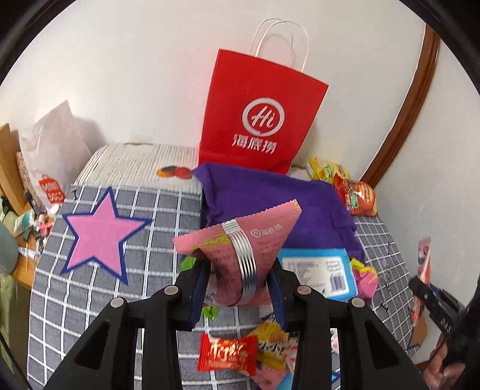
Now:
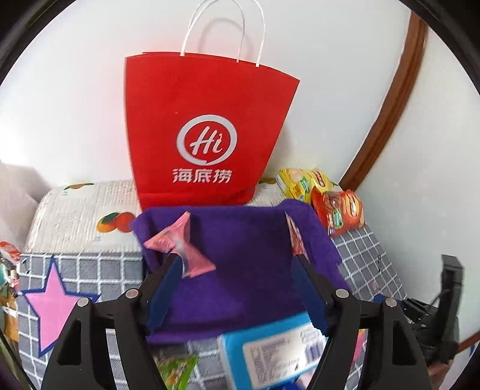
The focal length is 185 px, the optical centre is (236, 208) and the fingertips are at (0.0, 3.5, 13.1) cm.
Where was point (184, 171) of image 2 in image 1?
[242, 137]
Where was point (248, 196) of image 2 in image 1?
[285, 169]
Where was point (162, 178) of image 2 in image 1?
[224, 141]
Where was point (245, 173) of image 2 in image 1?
[286, 147]
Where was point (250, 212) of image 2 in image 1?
[287, 180]
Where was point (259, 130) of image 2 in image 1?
[299, 116]
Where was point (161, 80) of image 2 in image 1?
[240, 69]
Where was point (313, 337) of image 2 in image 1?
[336, 269]
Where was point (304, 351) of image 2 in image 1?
[329, 279]
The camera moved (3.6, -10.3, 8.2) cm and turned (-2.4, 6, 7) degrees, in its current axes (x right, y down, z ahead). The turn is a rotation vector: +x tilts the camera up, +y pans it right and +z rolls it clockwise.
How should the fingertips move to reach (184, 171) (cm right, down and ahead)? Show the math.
Match in image 1: (242, 137)
Lens distortion: too large to triangulate
Estimated depth ≈ 27.7 cm
Right of the camera ≈ -8.1 cm
Down from the camera ≈ -5.8 cm
Offset = (right, down, depth) − fingertips = (-8.1, -5.8, 27.7) − (0.0, 3.5, 13.1) = (-8.1, -9.3, 14.6) cm
Between the fingers? no
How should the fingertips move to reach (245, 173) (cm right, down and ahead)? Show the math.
Match in image 1: (286, 147)
Lens distortion: too large to triangulate
Estimated depth ≈ 31.3 cm
Right of the camera = (x − centre x) × depth ÷ focal length = (245 − 236) × 31.3 ÷ 185 = 1.5 cm
Down from the camera = (y − centre y) × depth ÷ focal length = (173 − 208) × 31.3 ÷ 185 = -5.9 cm
Offset = (right, down, depth) − fingertips = (1.5, -5.9, 31.3) − (0.0, 3.5, 13.1) = (1.5, -9.4, 18.2) cm
Between the fingers? no
